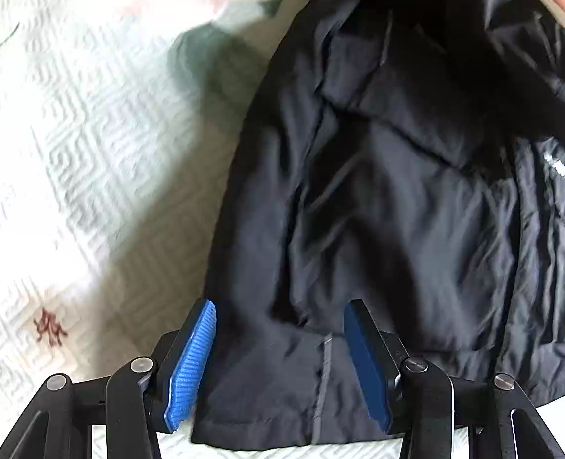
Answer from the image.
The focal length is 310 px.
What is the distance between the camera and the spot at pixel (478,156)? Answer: 224 mm.
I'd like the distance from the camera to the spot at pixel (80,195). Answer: 175 mm.
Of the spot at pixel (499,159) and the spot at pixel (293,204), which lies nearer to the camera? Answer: The spot at pixel (293,204).
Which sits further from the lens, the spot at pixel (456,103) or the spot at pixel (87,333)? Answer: The spot at pixel (456,103).
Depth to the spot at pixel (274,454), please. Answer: 182 mm.
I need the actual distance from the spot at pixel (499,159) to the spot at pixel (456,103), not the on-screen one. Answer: 68 mm.
